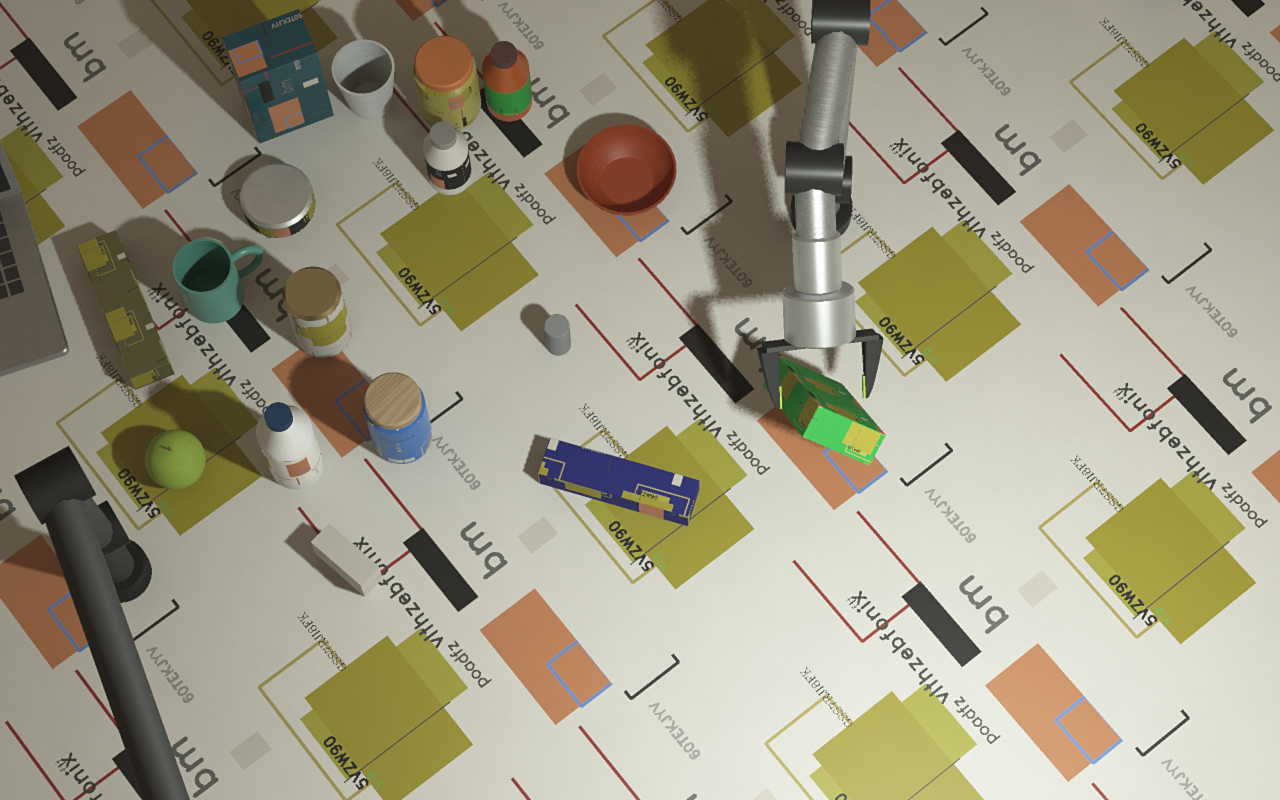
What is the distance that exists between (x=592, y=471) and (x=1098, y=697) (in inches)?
24.14

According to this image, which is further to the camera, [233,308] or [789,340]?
[233,308]

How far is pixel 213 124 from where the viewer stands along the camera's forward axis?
328.4 cm

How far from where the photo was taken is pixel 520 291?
3.204m

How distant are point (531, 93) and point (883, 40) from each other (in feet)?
1.412

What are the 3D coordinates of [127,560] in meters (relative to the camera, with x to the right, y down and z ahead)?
(-0.563, 0.176, 3.023)

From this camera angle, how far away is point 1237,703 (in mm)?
3023

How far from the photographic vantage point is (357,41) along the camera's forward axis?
3.226m

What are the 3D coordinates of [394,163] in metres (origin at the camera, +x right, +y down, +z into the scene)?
(-0.291, -0.281, 3.264)

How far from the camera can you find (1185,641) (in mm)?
3048

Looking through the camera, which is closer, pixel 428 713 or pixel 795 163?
pixel 795 163

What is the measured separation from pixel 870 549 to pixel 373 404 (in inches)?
22.81

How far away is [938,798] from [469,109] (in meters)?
0.969

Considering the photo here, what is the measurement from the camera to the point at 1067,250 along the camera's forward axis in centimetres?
321.4

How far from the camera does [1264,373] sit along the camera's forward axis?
3158mm

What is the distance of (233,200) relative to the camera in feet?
10.661

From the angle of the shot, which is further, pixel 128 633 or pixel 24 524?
pixel 24 524
